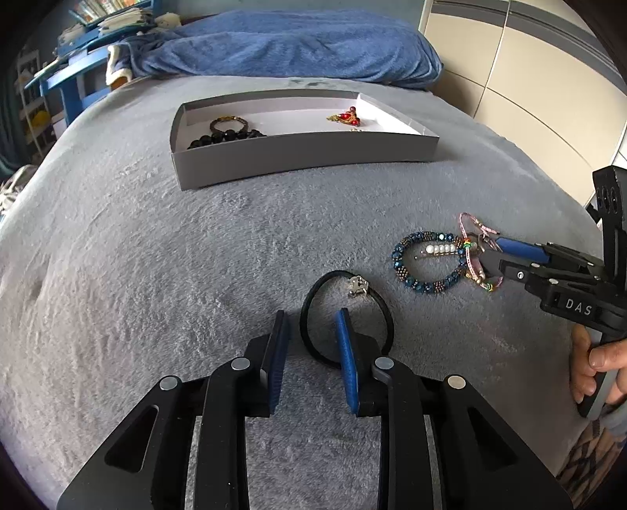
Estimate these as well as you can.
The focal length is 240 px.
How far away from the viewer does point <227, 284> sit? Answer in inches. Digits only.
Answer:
5.0
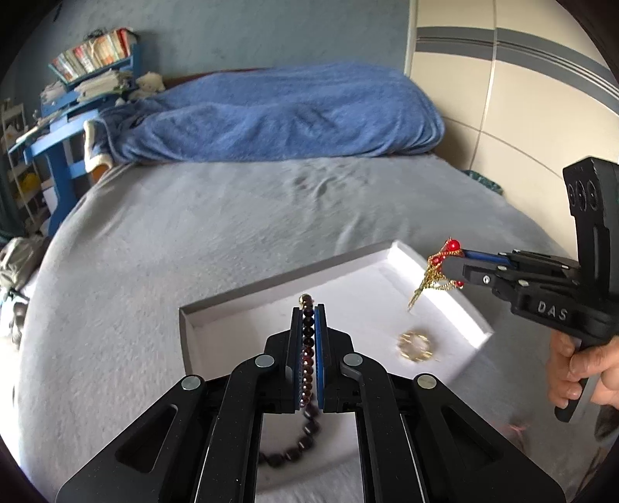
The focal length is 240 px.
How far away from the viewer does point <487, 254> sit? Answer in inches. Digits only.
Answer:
6.0
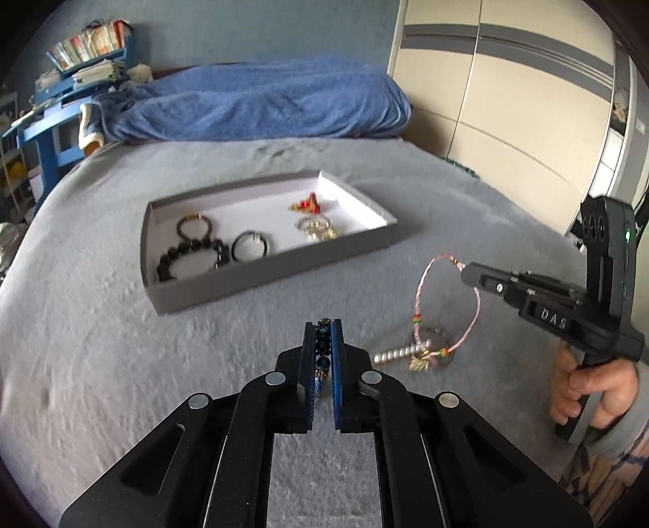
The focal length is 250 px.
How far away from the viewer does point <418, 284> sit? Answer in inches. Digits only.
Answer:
10.8
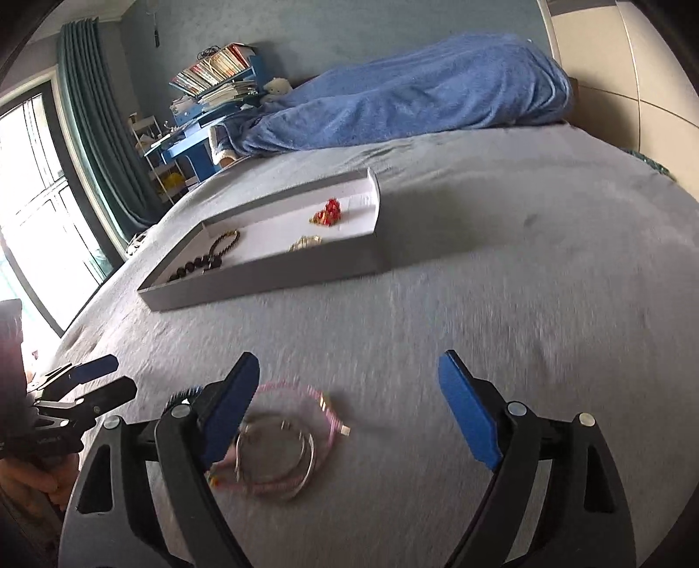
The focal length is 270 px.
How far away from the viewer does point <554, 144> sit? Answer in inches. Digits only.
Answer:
16.0
